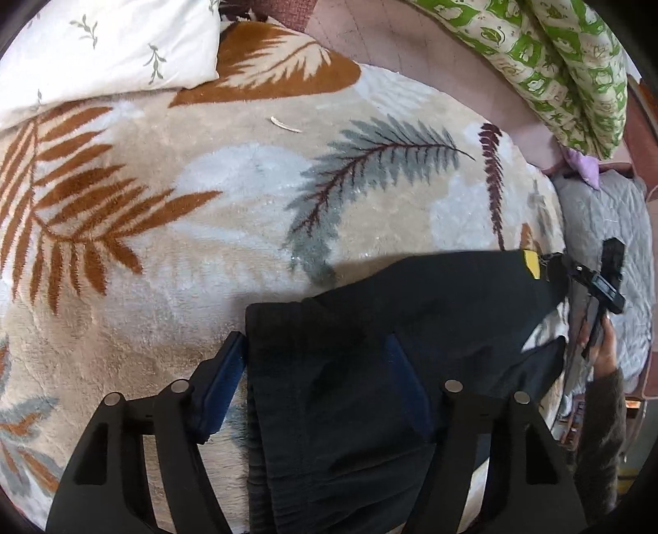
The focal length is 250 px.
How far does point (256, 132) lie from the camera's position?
0.446 feet

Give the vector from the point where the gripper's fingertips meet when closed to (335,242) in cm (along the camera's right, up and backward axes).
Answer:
(1.1, 5.1, -1.6)

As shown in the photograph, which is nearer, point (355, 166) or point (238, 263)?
point (238, 263)

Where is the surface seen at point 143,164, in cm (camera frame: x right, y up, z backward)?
(-9.3, 5.7, -10.5)

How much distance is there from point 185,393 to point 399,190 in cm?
17.9

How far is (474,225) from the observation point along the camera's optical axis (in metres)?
0.213

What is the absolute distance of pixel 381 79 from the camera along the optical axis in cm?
19.8

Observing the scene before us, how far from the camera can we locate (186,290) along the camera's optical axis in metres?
0.110

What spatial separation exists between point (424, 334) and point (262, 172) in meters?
0.134

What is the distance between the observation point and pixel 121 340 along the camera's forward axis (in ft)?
0.301

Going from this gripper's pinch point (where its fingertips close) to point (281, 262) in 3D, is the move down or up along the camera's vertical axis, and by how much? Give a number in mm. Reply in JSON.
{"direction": "up", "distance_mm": 38}

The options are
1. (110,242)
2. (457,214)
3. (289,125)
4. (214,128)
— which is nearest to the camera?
(110,242)

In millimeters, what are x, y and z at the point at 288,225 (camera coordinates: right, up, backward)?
(-16, 24, -136)

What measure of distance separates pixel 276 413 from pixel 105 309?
96mm

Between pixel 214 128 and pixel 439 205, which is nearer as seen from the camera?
pixel 214 128

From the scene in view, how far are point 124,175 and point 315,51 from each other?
0.610ft

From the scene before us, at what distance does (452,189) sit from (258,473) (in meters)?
0.266

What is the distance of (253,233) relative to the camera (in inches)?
5.04

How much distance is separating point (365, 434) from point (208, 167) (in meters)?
0.167

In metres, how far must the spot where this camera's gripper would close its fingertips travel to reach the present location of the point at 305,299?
0.020

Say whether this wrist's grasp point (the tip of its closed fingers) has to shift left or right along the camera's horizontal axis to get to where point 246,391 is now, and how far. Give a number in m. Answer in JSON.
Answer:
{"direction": "left", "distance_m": 0.034}

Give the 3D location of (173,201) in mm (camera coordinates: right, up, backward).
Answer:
(-73, 35, -112)

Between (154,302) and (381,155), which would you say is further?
(381,155)

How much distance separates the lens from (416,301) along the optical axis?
142 millimetres

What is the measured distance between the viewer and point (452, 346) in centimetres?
14.5

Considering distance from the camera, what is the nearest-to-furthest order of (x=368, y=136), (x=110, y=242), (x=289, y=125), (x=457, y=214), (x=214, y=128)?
(x=110, y=242), (x=214, y=128), (x=289, y=125), (x=368, y=136), (x=457, y=214)

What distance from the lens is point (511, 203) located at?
0.270m
